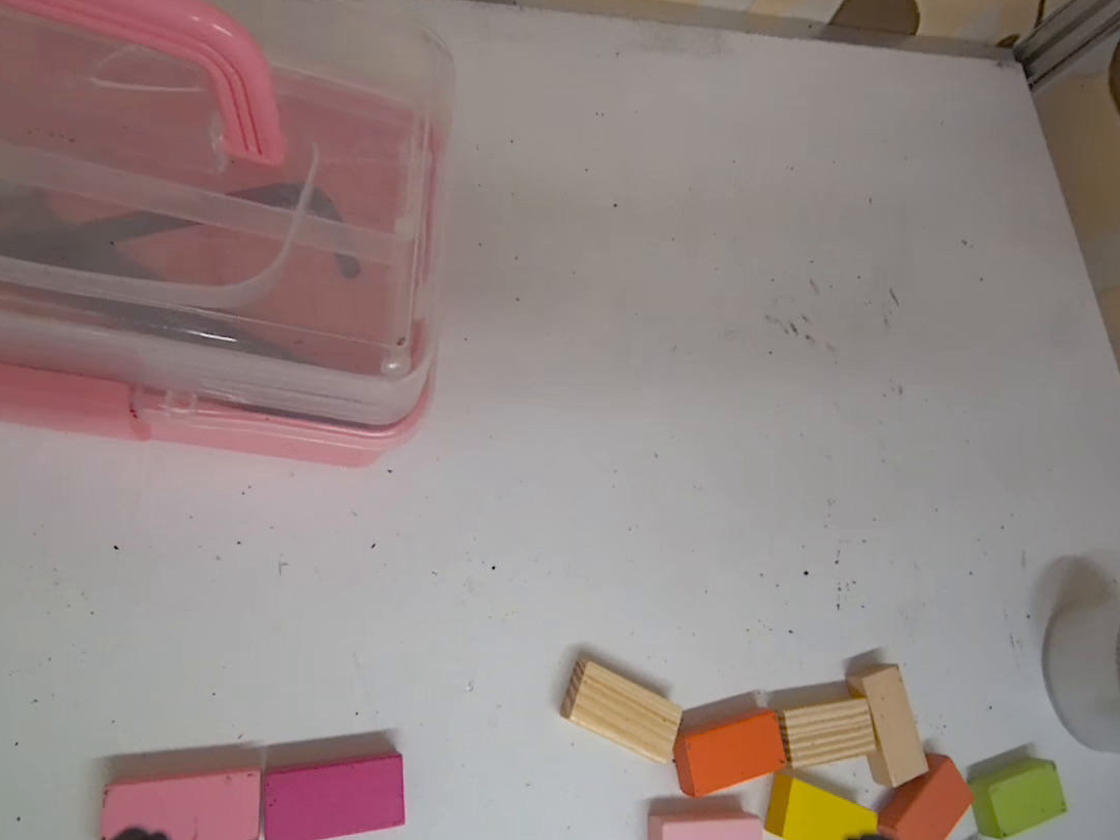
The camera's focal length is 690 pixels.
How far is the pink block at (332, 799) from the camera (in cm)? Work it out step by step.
Real span ≈ 5.9 cm
Edges: (263, 809), (404, 790)
Span in pixels = √((404 - 263)² + (809 - 790)²) = 142 px
Depth = focal length · real span / span in pixels = 690 · 5.9 / 142 = 28.7 cm
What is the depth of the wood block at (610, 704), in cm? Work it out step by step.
Real span ≈ 6.2 cm
Edges: (569, 685), (675, 735)
Span in pixels = √((675 - 569)² + (735 - 685)²) = 117 px
Depth = focal length · real span / span in pixels = 690 · 6.2 / 117 = 36.6 cm
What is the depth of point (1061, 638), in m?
0.458
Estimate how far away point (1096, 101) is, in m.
0.603
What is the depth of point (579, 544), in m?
0.377
